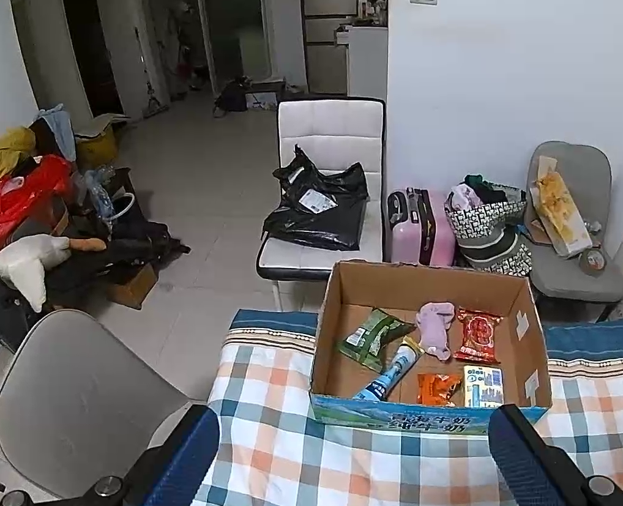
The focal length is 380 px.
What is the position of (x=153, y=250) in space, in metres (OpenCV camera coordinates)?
(-0.783, -0.029, 1.757)

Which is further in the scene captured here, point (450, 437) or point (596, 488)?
point (450, 437)

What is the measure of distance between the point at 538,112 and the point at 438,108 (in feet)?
1.20

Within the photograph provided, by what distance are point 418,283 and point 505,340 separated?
186 millimetres

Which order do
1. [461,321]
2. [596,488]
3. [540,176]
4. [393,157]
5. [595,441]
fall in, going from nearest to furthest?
[596,488], [595,441], [461,321], [540,176], [393,157]

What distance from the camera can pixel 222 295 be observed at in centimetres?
172.1

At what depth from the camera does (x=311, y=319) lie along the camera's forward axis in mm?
662

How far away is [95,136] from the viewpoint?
283.1 cm

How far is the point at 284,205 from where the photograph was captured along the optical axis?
1.34m

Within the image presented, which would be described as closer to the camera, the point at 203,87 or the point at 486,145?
the point at 486,145

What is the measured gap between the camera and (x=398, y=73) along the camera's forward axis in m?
1.15

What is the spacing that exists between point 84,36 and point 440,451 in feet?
15.58

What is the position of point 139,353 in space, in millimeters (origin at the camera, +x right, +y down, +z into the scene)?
(-775, 420, 1511)

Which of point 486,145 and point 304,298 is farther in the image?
point 304,298

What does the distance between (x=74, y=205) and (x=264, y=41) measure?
2886 mm

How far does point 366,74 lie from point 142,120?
2781 millimetres

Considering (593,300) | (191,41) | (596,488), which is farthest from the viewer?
(191,41)

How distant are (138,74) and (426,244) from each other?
4.03m

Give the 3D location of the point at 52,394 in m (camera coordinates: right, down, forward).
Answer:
(-0.505, 0.244, 0.555)

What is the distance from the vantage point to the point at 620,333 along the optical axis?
544 millimetres

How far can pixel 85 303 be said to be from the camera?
177.0cm

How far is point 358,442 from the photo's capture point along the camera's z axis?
1.575 ft

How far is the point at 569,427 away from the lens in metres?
0.43
